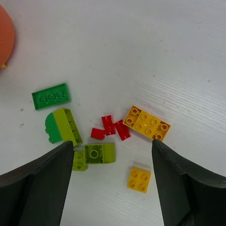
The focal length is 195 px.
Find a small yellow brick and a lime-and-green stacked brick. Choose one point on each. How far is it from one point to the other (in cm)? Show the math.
Small yellow brick: pixel (139, 178), depth ≈ 29.9 cm
Lime-and-green stacked brick: pixel (62, 126), depth ≈ 30.6 cm
Gap in the image plane ≈ 14.4 cm
Depth gap = 30.6 - 29.9 = 0.7 cm
Total distance = √(gap in the image plane² + depth gap²) = √(14.4² + 0.7²) = 14.4 cm
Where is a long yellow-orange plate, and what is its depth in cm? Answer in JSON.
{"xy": [147, 123], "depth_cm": 28.1}
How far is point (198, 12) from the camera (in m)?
0.313
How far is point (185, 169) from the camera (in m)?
0.088
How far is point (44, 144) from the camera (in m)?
0.342
